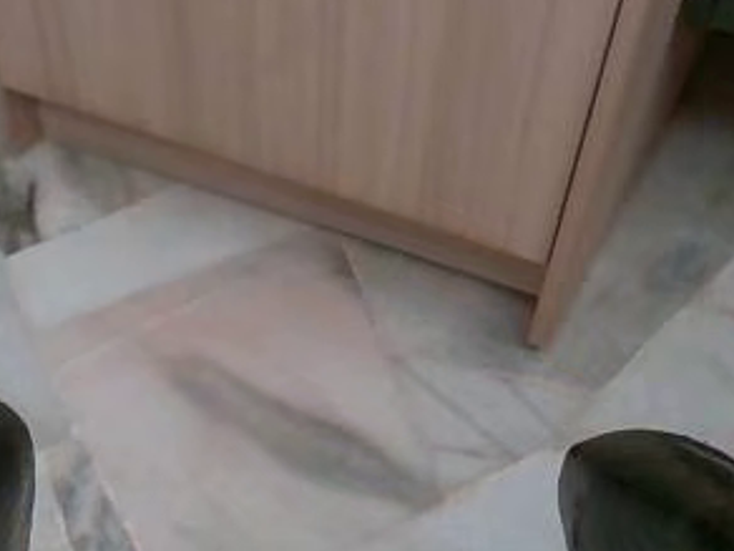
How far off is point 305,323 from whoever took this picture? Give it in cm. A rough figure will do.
88
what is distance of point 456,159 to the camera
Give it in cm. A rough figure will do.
80
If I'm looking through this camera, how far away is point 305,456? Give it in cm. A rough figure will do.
78
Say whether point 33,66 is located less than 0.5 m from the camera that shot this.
no
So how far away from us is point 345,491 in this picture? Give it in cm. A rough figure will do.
76
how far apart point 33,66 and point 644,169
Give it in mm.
598
